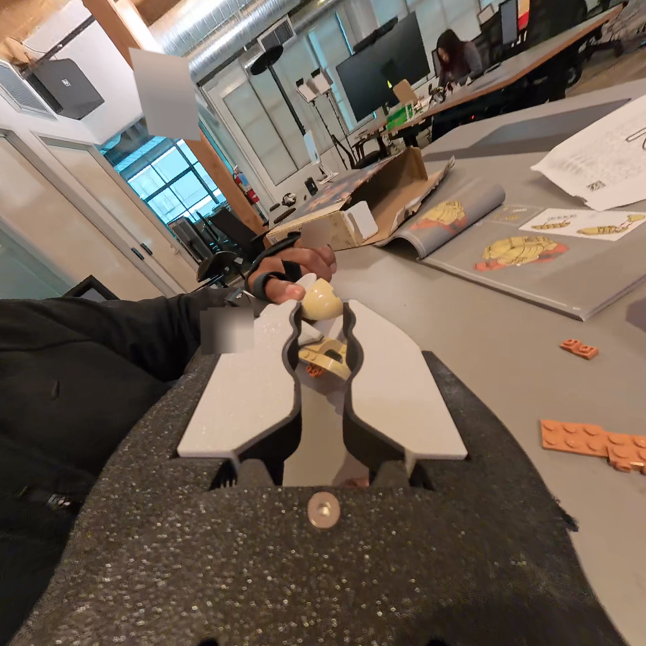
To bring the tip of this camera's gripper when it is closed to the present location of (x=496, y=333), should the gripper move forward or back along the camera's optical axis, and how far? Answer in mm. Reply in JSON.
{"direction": "forward", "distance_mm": 68}

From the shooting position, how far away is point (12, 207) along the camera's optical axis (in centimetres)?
209.5

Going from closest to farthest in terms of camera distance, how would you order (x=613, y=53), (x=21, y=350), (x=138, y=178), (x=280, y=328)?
(x=280, y=328)
(x=21, y=350)
(x=613, y=53)
(x=138, y=178)

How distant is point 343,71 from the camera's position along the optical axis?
4899 mm

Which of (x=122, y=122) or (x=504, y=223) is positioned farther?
(x=122, y=122)

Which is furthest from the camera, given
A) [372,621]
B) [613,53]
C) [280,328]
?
[613,53]

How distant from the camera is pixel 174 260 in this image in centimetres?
384.9

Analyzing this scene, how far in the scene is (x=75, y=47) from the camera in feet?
10.189

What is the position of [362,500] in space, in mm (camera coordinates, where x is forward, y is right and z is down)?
(51, 7, 33)

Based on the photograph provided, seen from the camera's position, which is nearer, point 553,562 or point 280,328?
point 553,562

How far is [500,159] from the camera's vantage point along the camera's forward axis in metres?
0.463

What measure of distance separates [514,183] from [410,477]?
45.8 cm

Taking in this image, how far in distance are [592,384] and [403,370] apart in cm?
14.6

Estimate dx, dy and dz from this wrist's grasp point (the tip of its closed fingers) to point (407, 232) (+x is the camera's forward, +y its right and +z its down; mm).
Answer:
(199, 108, -105)

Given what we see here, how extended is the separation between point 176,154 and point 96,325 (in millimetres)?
6016

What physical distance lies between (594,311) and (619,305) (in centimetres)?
1.4

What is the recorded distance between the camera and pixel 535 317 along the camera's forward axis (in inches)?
8.08

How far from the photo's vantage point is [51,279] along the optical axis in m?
2.145

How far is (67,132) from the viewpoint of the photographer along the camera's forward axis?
3.081 metres

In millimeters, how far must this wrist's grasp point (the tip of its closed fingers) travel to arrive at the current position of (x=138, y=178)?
6077

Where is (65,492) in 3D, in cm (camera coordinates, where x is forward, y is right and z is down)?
(21.8, -20.7, 13.6)

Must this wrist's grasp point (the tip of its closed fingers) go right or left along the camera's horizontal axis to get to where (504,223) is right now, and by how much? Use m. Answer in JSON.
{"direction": "right", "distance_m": 0.207}

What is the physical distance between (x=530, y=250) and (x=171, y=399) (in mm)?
313

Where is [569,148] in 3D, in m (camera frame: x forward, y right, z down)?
(0.315, 0.287, -0.202)

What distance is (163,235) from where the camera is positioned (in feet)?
13.047

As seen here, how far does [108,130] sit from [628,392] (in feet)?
16.986

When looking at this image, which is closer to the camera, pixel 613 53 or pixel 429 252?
pixel 429 252
